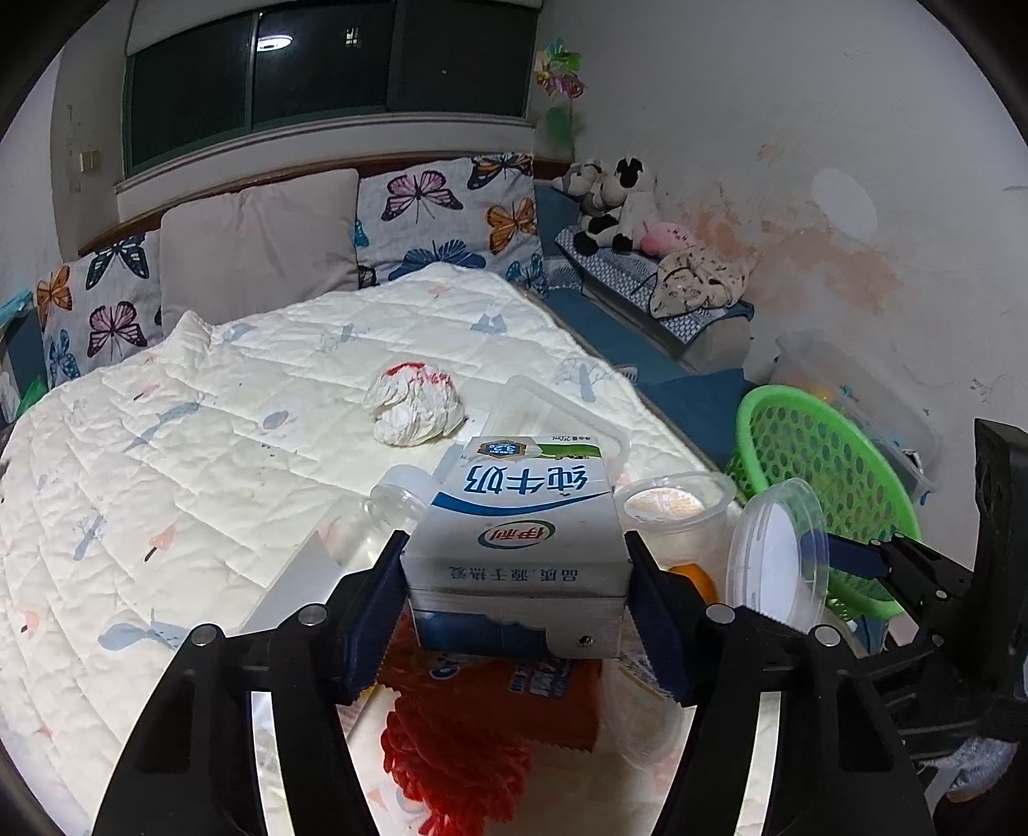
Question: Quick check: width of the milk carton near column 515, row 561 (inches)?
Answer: 2.3 inches

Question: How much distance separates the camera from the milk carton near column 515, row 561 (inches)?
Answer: 3.7 inches

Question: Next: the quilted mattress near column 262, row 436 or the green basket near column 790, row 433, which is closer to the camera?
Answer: the quilted mattress

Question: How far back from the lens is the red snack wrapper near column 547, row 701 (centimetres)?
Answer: 10.0 centimetres

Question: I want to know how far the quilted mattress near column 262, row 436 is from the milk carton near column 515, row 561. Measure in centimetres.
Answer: 24.6 centimetres

